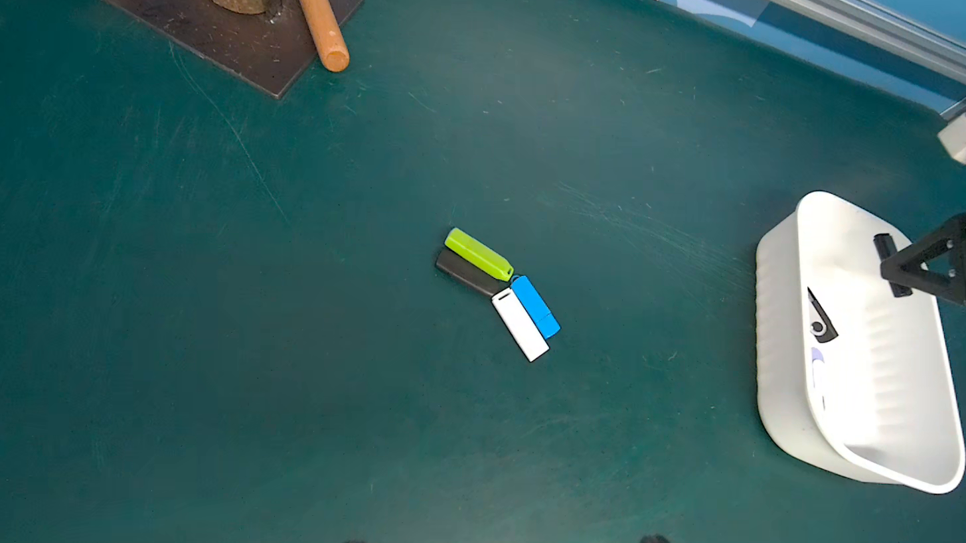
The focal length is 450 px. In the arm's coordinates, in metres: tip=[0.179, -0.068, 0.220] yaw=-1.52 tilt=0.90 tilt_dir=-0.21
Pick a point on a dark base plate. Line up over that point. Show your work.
Dark base plate: at (210, 33)
Where the gripper would land: (405, 494)
Offset right in the picture: about -0.175 m
Offset up in the picture: about 0.310 m
Picture right, in the arm's axes = (cos(yaw), sin(yaw)) = (cos(-1.52), sin(-1.52)) = (0.051, -0.999)
Picture up, in the arm's axes = (-sin(yaw), cos(yaw)) = (0.999, 0.051)
Move = offset right * picture right + offset up * picture up = -0.175 * (0.051, -0.999) + 0.310 * (0.999, 0.051) = (0.301, 0.191) m
New position = tip + move = (0.179, -0.068) + (0.301, 0.191) = (0.480, 0.123) m
Length of the move = sqrt(0.301^2 + 0.191^2) = 0.356 m
Lined up before the move (within 0.02 m)? 0.356 >= 0.02, so no
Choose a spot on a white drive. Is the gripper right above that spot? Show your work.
White drive: at (518, 324)
Where the gripper would land: (405, 494)
Offset right in the picture: about 0.075 m
Offset up in the picture: about 0.109 m
Picture right, in the arm's axes = (cos(yaw), sin(yaw)) = (cos(-1.52), sin(-1.52)) = (0.051, -0.999)
Picture up, in the arm's axes = (-sin(yaw), cos(yaw)) = (0.999, 0.051)
Move = offset right * picture right + offset up * picture up = 0.075 * (0.051, -0.999) + 0.109 * (0.999, 0.051) = (0.113, -0.069) m
New position = tip + move = (0.179, -0.068) + (0.113, -0.069) = (0.292, -0.137) m
Length of the move = sqrt(0.113^2 + (-0.069)^2) = 0.132 m
Lined up (within 0.02 m)? 0.132 >= 0.02, so no
